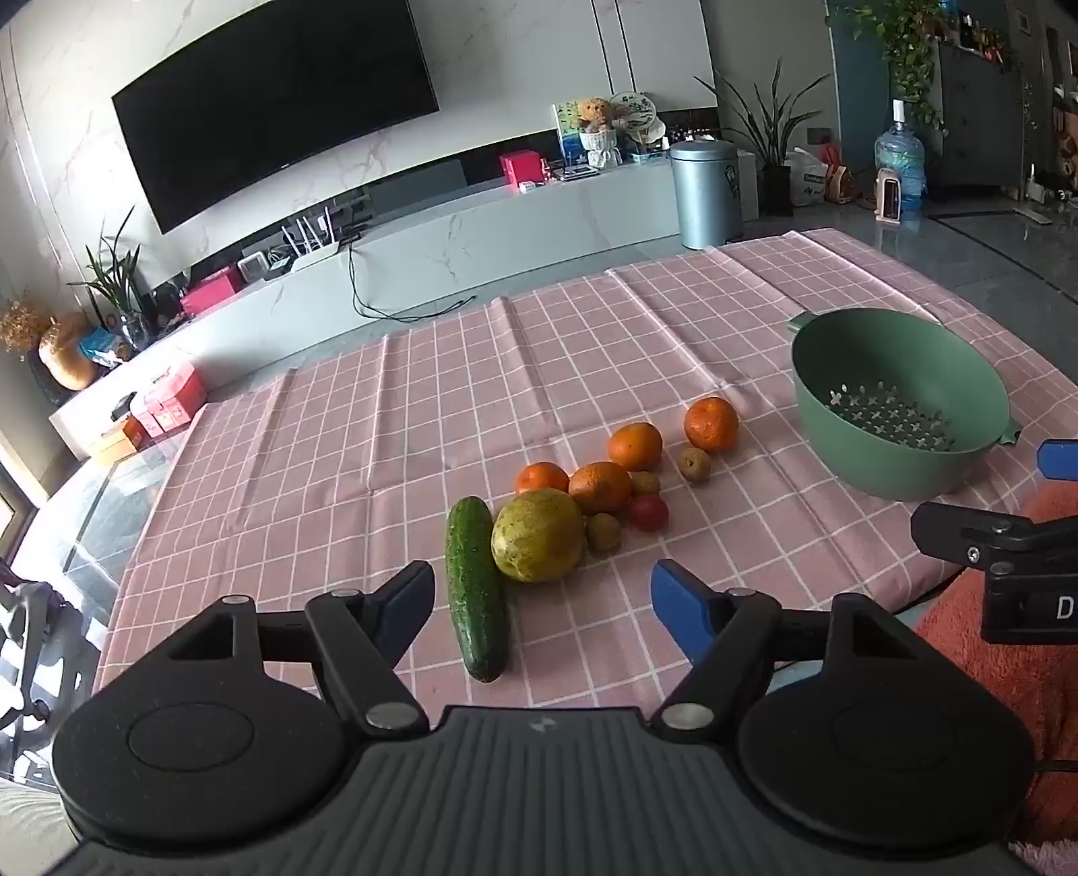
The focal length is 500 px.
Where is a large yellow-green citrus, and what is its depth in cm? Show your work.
Location: (537, 544)
Edge pixels: (492, 537), (585, 532)
Size in the image = √((585 − 492)² + (537 − 532)²) = 93 px
Real size ≈ 6.1 cm
Depth = focal length × real size ÷ size in the image = 500 × 6.1 ÷ 93 = 32.8 cm
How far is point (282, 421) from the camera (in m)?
0.603
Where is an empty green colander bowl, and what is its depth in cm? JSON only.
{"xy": [900, 398], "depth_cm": 39.1}
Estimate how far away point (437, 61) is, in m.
1.433
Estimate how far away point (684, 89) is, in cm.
167.8
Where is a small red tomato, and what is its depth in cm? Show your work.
Location: (649, 513)
Edge pixels: (626, 513), (669, 513)
Size in the image = 669 − 626 = 43 px
Real size ≈ 3.1 cm
Depth = focal length × real size ÷ size in the image = 500 × 3.1 ÷ 43 = 36.0 cm
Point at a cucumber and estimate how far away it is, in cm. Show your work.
Location: (476, 587)
Edge pixels: (448, 593), (505, 586)
Size in the image = √((505 − 448)² + (593 − 586)²) = 57 px
Real size ≈ 3.8 cm
Depth = focal length × real size ÷ size in the image = 500 × 3.8 ÷ 57 = 33.3 cm
